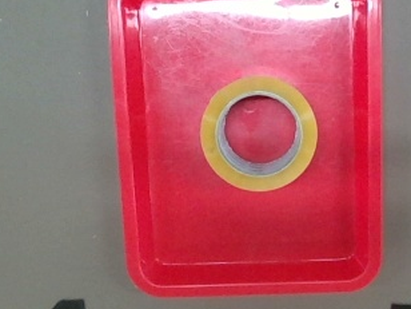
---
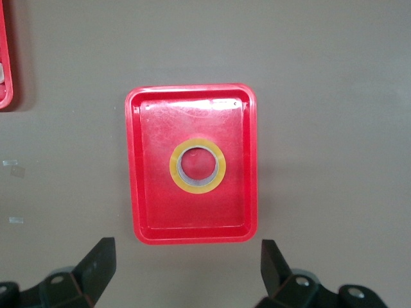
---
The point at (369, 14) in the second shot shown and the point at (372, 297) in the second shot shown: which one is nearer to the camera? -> The point at (372, 297) in the second shot shown, by the look of it.
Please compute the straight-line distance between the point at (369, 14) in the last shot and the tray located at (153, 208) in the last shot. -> About 24.1 inches, straight-line.
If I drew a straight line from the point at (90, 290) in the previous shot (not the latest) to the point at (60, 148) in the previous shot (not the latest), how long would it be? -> It comes to 6.4 inches.
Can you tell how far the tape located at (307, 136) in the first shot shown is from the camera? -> Roughly 19.2 inches from the viewpoint.
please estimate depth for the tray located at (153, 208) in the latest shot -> Estimated at 21.7 inches.
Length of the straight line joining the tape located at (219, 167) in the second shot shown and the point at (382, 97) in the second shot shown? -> They're about 14.9 inches apart.
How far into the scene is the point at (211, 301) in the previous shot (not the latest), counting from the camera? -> It's about 22.9 inches away.
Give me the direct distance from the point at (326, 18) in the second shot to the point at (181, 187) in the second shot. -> Around 18.0 inches, point to point.
